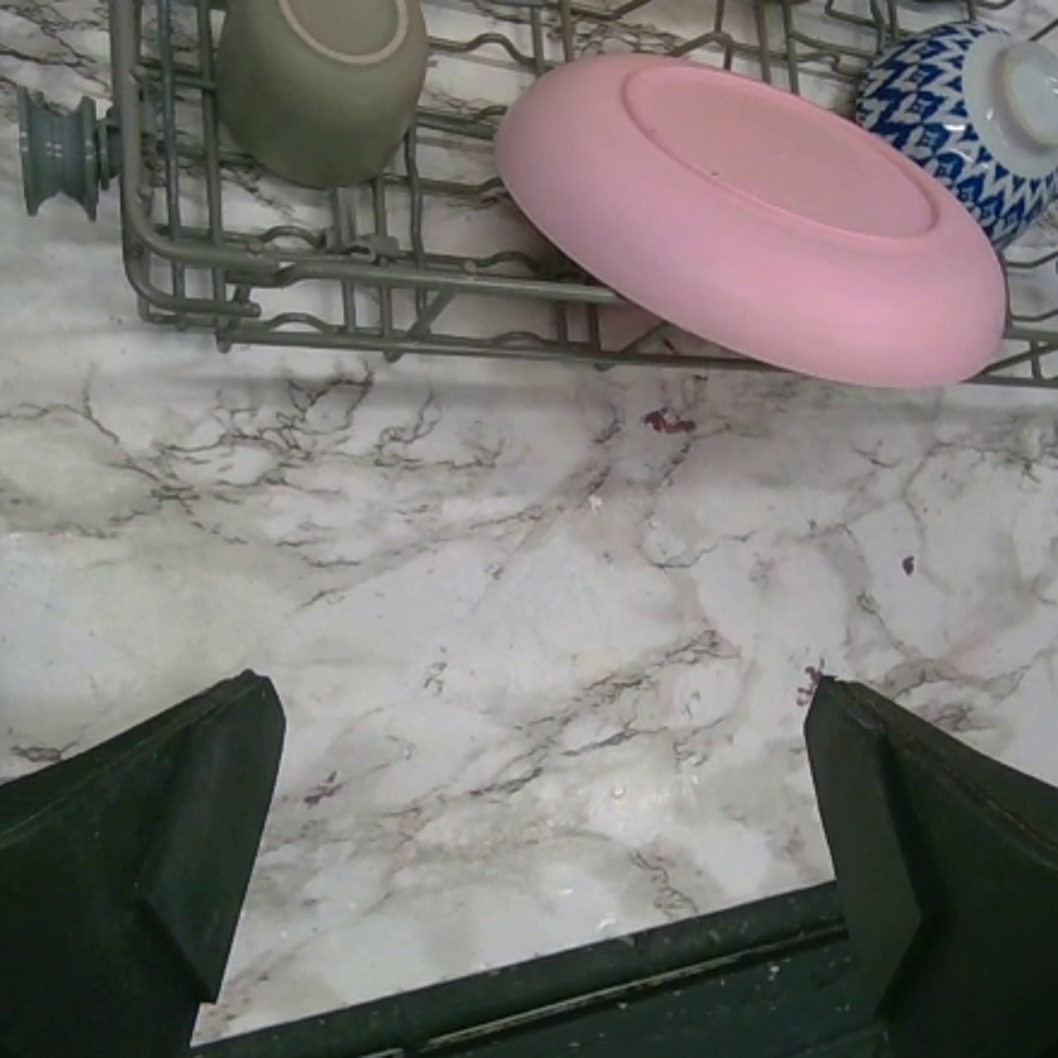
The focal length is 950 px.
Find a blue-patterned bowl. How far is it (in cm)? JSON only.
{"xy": [975, 102], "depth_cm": 41.7}
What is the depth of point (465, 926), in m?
0.350
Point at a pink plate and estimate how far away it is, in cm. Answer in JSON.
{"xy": [724, 200], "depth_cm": 28.1}
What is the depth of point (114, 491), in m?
0.308
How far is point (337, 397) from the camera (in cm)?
34.2
